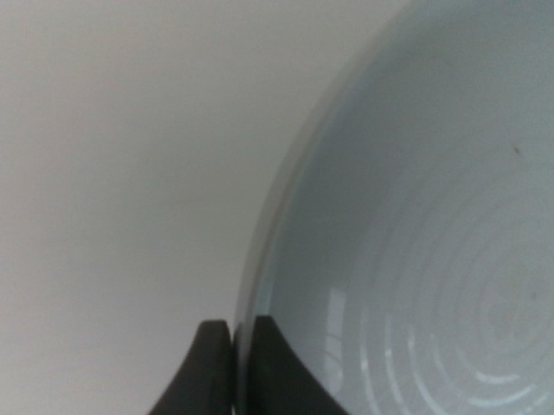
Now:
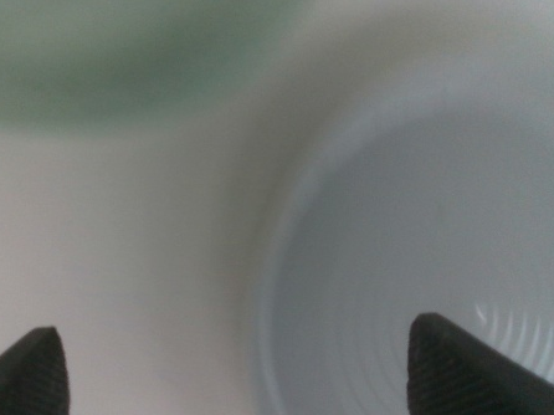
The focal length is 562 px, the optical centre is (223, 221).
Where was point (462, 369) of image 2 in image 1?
on the gripper
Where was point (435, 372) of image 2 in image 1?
on the gripper
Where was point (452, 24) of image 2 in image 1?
out of view
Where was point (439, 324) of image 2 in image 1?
on the gripper
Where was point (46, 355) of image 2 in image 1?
on the gripper
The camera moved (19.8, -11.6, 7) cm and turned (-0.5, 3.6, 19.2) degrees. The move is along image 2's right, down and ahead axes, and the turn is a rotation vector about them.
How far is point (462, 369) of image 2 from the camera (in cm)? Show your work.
Match in image 1: it moves with the camera, so can't triangulate
Depth ≈ 9.6 cm
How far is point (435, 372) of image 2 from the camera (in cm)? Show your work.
Match in image 1: it moves with the camera, so can't triangulate
Depth ≈ 10.6 cm
